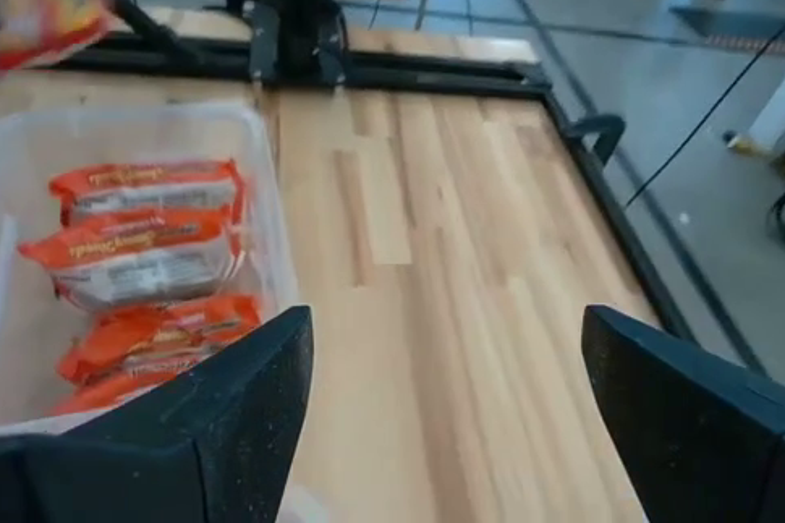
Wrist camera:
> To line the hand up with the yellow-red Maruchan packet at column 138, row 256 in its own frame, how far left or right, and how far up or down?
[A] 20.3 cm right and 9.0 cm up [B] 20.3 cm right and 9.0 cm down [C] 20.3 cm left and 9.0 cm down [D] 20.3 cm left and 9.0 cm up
C
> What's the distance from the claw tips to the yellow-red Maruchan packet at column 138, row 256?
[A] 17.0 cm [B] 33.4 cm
B
